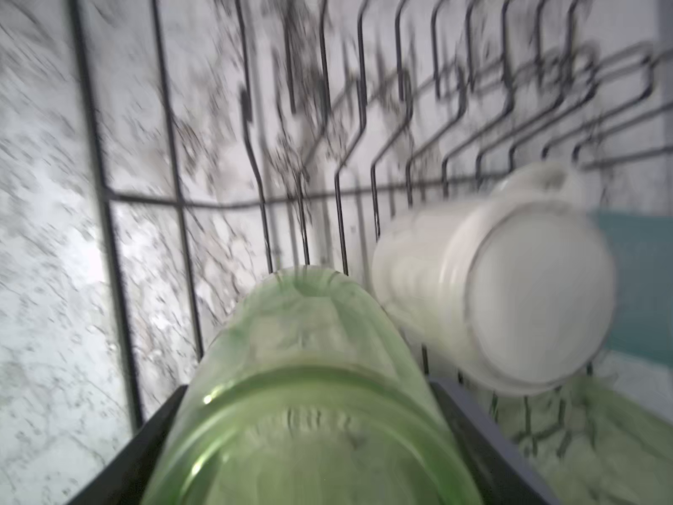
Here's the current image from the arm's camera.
(1) The spot at pixel (121, 120) nearer to the lens than the spot at pixel (512, 276)?
Solution: no
(2) Estimate how far from the lens the white cup near (494, 297) is.
Solution: 12.1 centimeters
(3) Looking at this photo, what's the depth of the spot at pixel (555, 374)?
Solution: 12.7 centimeters
